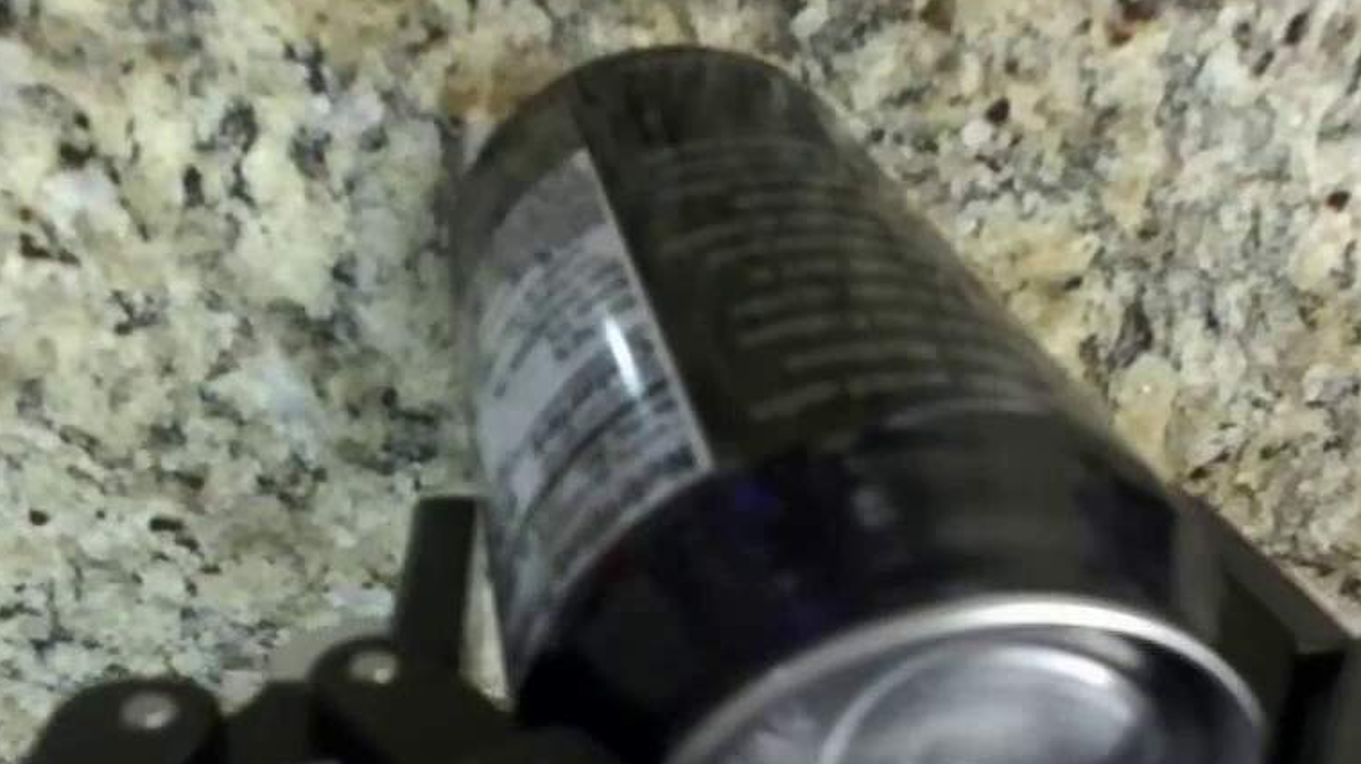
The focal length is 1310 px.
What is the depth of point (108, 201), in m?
0.19
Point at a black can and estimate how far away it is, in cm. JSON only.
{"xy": [861, 589], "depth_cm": 9.8}
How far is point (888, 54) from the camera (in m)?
0.20
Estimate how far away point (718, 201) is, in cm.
14.5
